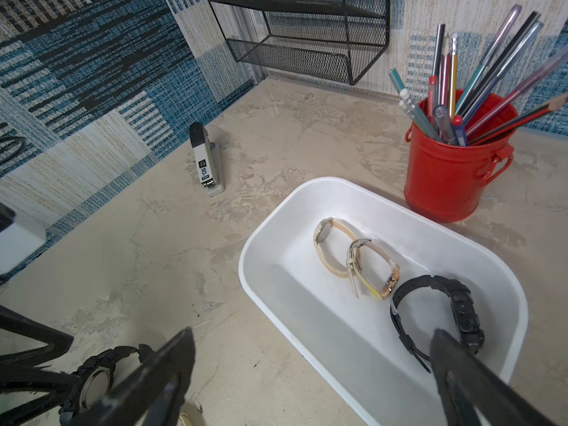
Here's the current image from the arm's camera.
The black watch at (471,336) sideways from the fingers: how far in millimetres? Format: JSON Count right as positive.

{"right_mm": 132}

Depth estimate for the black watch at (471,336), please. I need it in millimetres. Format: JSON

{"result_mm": 200}

